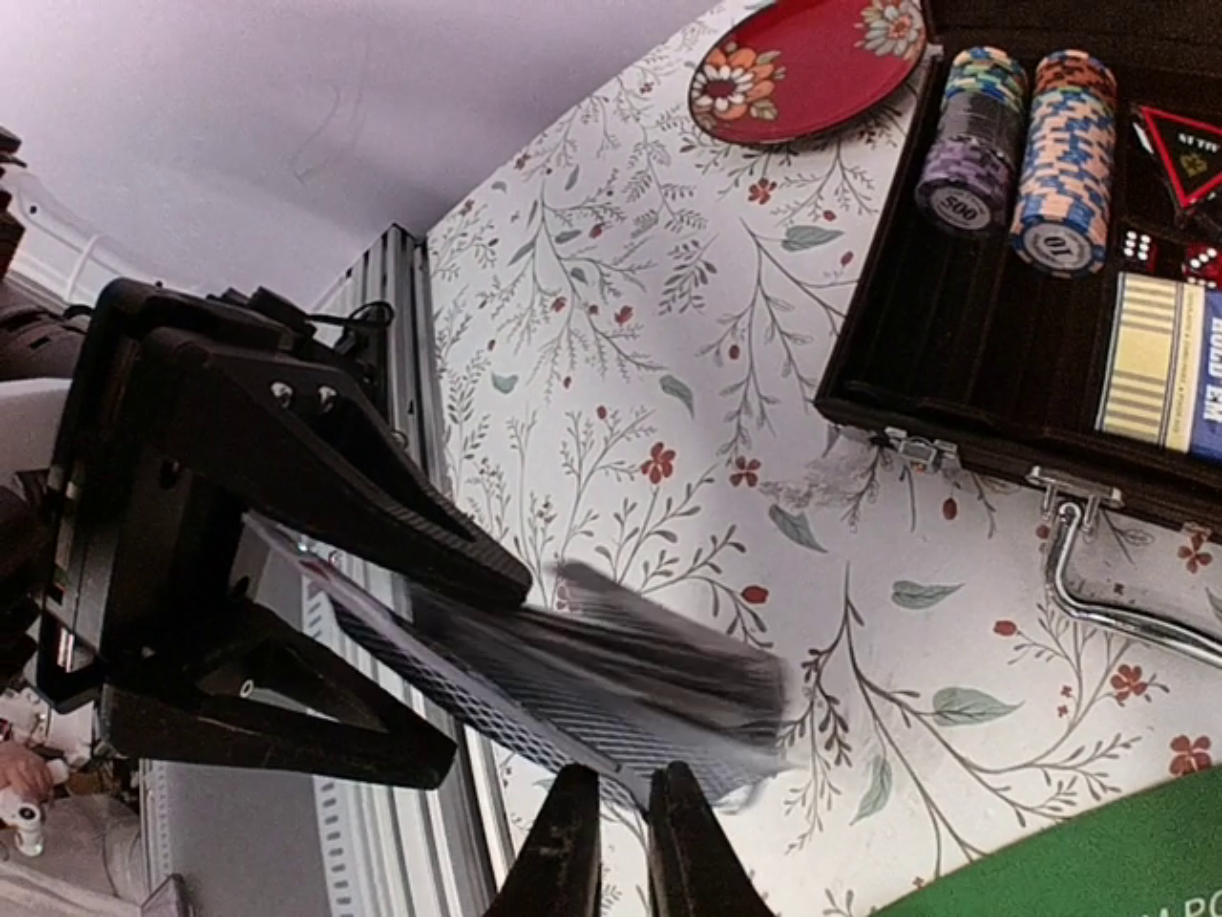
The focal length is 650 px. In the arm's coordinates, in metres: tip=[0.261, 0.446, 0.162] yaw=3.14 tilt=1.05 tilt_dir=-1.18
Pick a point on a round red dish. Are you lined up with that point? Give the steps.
Round red dish: pixel (804, 65)
Where the gripper would land if it went straight down: (859, 762)
Offset right in the picture ≈ 0.056 m, ignoring height (the point only appears left of the landing spot because of the viewpoint)
Offset up in the picture ≈ 0.374 m
Picture right, in the arm's axes = (cos(yaw), sin(yaw)) = (cos(3.14), sin(3.14)) = (-1.000, 0.002)
Picture up, in the arm's axes = (-sin(yaw), cos(yaw)) = (-0.002, -1.000)
Move = offset right * picture right + offset up * picture up = 0.056 * (-1.000, 0.002) + 0.374 * (-0.002, -1.000) = (-0.057, -0.374) m
Target = tip + move = (0.261, 0.446) + (-0.057, -0.374) = (0.204, 0.072) m
Length of the move = sqrt((-0.057)^2 + (-0.374)^2) = 0.378 m
Lined up (within 0.02 m)? 0.378 >= 0.02, so no
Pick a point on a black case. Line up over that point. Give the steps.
Black case: pixel (969, 354)
Where the gripper would land if it went straight down: (859, 762)
Offset right in the picture ≈ 0.073 m
Offset up in the picture ≈ 0.135 m
Picture right, in the arm's axes = (cos(yaw), sin(yaw)) = (cos(3.14), sin(3.14)) = (-1.000, 0.002)
Picture up, in the arm's axes = (-sin(yaw), cos(yaw)) = (-0.002, -1.000)
Move = offset right * picture right + offset up * picture up = 0.073 * (-1.000, 0.002) + 0.135 * (-0.002, -1.000) = (-0.073, -0.135) m
Target = tip + move = (0.261, 0.446) + (-0.073, -0.135) = (0.188, 0.311) m
Length of the move = sqrt((-0.073)^2 + (-0.135)^2) = 0.153 m
Lined up to begin with (within 0.02 m)? 0.153 >= 0.02, so no
